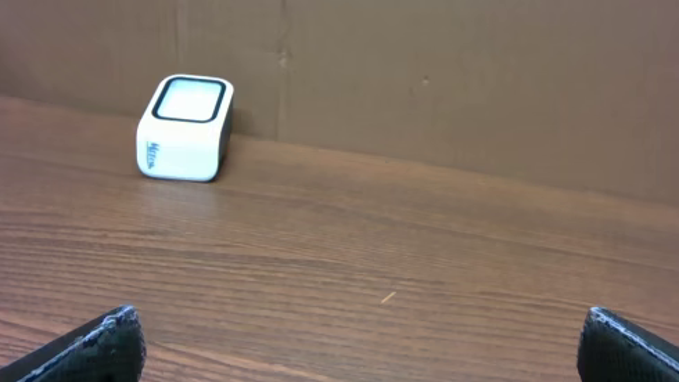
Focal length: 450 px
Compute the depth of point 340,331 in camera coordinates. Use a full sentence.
Measured from the camera, point 340,331 is 0.343 m away.

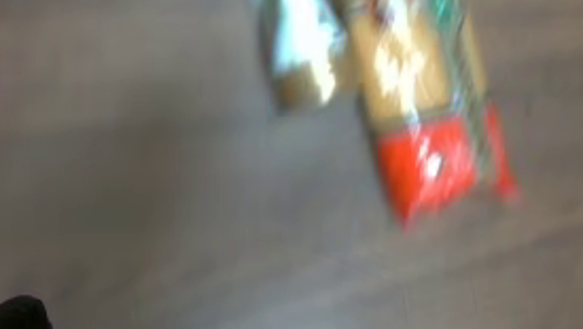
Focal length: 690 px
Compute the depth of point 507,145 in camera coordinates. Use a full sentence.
Measured from the camera, point 507,145 is 0.469 m away.

